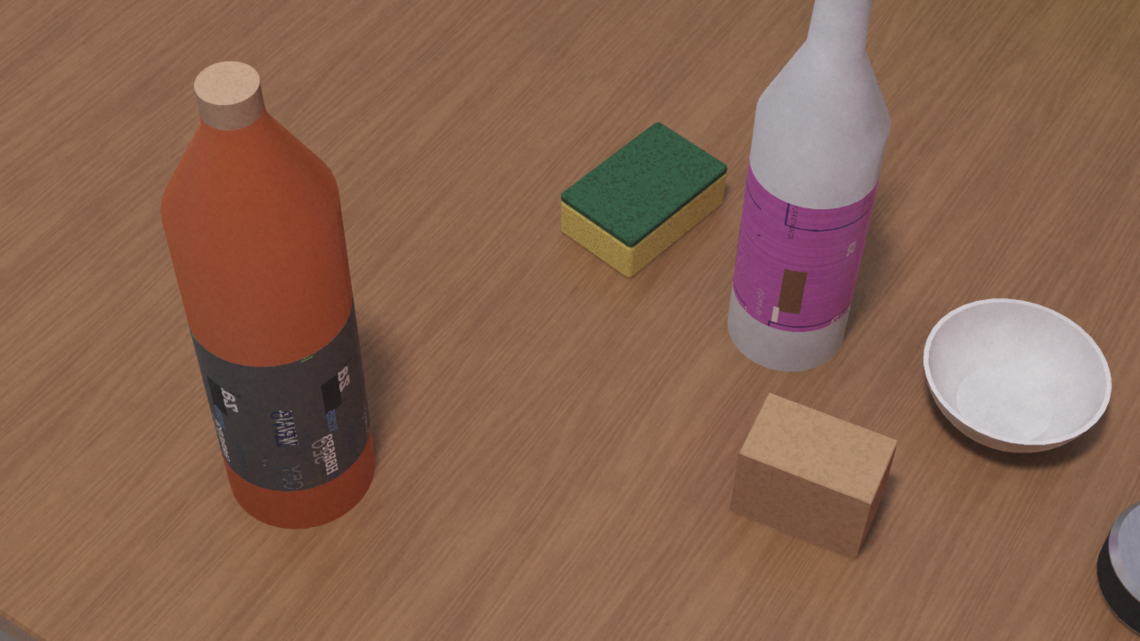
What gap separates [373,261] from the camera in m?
1.11

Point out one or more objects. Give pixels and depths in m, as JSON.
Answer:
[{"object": "bowl", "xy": [1016, 375], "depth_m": 1.046}, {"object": "sponge", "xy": [643, 198], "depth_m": 1.096}]

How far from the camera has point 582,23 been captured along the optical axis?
4.151 ft

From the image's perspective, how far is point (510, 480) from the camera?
0.99 m

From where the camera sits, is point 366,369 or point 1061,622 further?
point 366,369

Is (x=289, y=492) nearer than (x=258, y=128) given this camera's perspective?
No

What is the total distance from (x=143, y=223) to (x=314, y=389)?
0.31 m

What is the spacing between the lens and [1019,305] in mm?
1038

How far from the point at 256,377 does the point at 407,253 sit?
0.883ft

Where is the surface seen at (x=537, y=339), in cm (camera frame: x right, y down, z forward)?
(-2.1, 1.2, 106.5)

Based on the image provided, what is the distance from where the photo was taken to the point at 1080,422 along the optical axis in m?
1.00

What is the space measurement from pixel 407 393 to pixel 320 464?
120mm

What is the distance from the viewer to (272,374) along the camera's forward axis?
33.73 inches

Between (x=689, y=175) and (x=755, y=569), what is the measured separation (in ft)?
0.94

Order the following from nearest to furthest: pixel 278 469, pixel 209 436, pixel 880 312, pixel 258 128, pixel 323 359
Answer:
pixel 258 128
pixel 323 359
pixel 278 469
pixel 209 436
pixel 880 312

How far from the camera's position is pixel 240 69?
30.13 inches

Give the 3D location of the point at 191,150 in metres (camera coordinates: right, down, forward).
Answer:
(-0.181, -0.081, 0.785)

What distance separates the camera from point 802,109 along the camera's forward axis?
899mm
